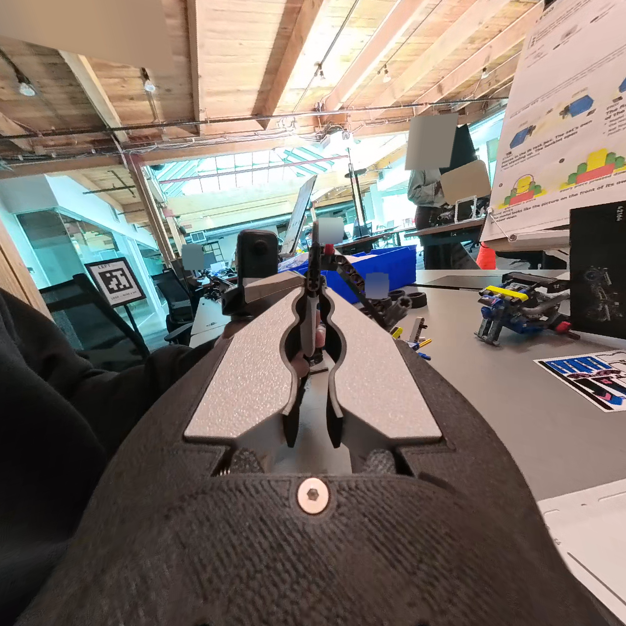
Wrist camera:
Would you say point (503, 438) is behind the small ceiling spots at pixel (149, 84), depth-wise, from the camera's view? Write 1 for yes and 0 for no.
0
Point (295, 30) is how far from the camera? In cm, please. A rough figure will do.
Approximately 315 centimetres.
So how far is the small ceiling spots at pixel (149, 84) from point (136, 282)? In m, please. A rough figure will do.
~3.12 metres
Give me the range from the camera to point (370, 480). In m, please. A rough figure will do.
Roughly 0.05 metres from the viewpoint.
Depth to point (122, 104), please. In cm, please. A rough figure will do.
Somewhere near 361 centimetres.
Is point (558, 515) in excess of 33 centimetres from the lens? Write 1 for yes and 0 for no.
0
